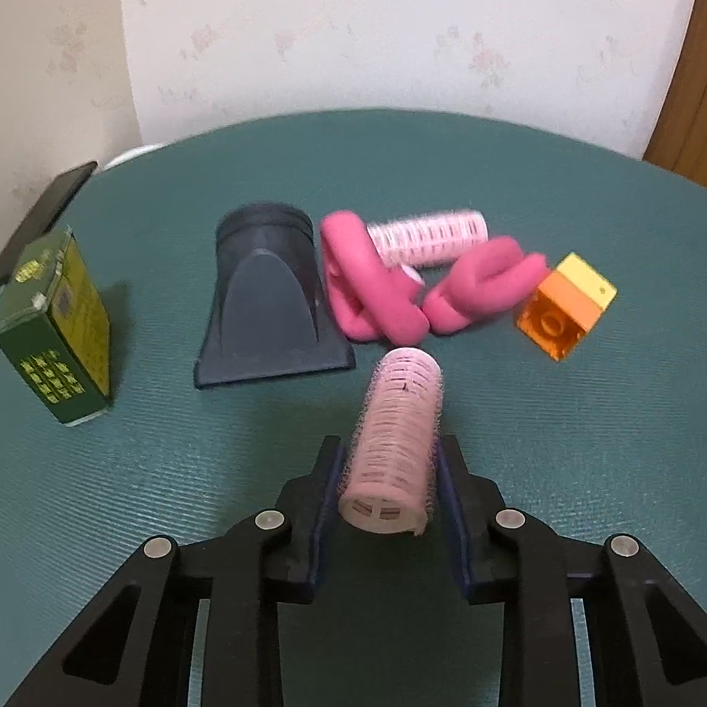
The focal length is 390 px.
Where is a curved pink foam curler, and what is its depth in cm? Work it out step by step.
Pixel: (489, 278)
Endpoints: (468, 252), (498, 312)
Span in the image = √((498 − 468)² + (312 − 252)²) = 67 px
Physical span ≈ 2.9 cm
Depth = focal length × physical span ÷ span in the image = 390 × 2.9 ÷ 67 = 16.9 cm
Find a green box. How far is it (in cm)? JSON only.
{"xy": [68, 348], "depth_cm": 11.3}
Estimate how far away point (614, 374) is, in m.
0.177
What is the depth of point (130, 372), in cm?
15.9
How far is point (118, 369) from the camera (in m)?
0.159
